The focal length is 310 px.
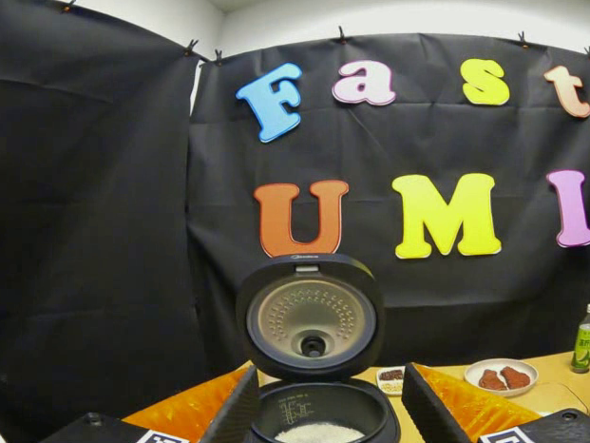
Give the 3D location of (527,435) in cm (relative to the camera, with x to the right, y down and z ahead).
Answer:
(6.6, 7.3, 4.7)

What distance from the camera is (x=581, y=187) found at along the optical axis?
69.6cm

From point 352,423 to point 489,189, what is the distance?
886mm

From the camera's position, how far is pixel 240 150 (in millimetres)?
1086

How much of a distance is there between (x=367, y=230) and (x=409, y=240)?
0.14 meters

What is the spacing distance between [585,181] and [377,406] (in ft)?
3.52

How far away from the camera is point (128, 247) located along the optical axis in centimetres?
85.8

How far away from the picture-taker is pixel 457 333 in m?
0.82

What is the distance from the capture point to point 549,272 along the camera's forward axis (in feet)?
2.38

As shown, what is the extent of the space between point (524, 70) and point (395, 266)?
3.414 feet

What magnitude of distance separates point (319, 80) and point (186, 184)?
26.17 inches

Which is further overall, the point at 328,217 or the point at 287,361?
the point at 328,217

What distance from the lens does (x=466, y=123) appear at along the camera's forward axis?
87.8 cm

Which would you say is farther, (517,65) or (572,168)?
(517,65)

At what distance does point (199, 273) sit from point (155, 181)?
39.8 centimetres

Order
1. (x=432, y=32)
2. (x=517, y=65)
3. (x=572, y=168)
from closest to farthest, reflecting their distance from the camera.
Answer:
(x=572, y=168)
(x=517, y=65)
(x=432, y=32)

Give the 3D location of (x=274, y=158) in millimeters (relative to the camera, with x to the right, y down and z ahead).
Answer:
(-78, -255, 1060)

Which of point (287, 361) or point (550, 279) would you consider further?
point (550, 279)

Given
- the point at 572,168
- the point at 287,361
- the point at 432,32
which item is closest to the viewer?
the point at 287,361

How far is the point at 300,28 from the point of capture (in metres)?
1.44

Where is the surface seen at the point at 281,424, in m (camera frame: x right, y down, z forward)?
(-0.037, 0.383, 0.403)

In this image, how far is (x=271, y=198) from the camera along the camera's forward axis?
40.68 inches

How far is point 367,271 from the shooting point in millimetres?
390
